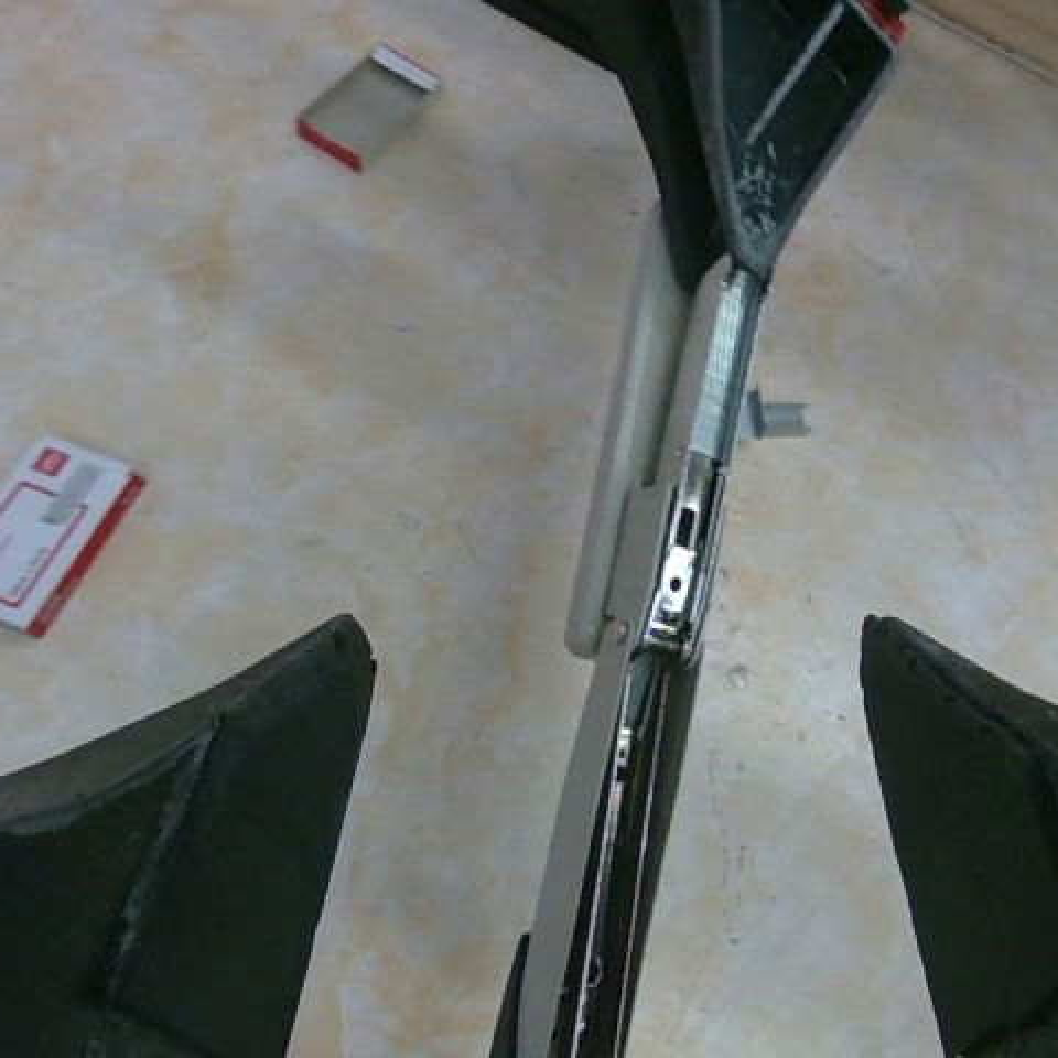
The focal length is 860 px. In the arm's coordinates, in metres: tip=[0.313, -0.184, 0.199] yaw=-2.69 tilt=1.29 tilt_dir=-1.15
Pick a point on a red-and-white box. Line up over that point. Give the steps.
Red-and-white box: pixel (18, 563)
Spot straight below the gripper: (585, 725)
Error right in the picture ≈ -0.196 m
Error up in the picture ≈ 0.066 m
Picture right, in the arm's axes = (cos(yaw), sin(yaw)) = (cos(-2.69), sin(-2.69)) = (-0.900, -0.436)
Picture up, in the arm's axes = (-sin(yaw), cos(yaw)) = (0.436, -0.900)
Move = error right × picture right + error up × picture up = -0.196 × (-0.900, -0.436) + 0.066 × (0.436, -0.900) = (0.205, 0.026) m
Goal = tip + move = (0.313, -0.184) + (0.205, 0.026) = (0.518, -0.158) m
Distance to move = √(0.205² + 0.026²) = 0.207 m
Lined up before the move (within 0.02 m)? 0.207 ≥ 0.02, so no
